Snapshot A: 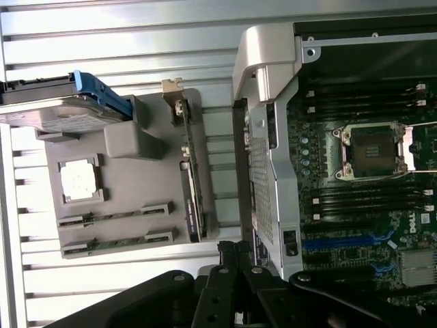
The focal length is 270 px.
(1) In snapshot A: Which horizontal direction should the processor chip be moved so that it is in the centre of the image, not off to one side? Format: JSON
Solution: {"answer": "left"}
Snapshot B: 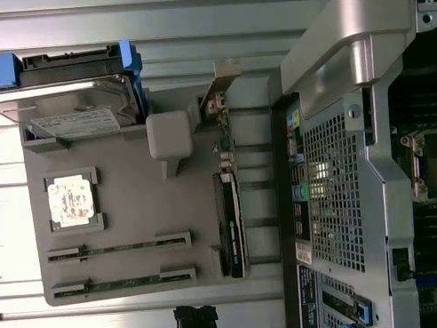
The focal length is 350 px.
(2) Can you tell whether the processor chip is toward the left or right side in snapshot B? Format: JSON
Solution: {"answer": "left"}
